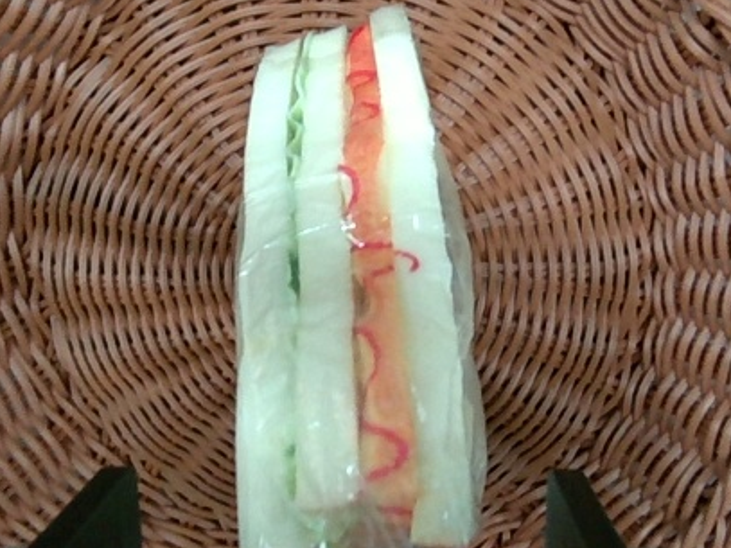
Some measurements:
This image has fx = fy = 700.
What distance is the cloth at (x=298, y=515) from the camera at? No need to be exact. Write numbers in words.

no cloth in this image

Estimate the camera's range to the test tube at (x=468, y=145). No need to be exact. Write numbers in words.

no test tube visible

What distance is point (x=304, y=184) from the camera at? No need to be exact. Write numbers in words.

seventeen centimetres

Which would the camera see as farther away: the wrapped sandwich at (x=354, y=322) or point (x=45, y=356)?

point (x=45, y=356)

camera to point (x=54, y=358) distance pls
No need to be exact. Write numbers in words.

twenty-six centimetres

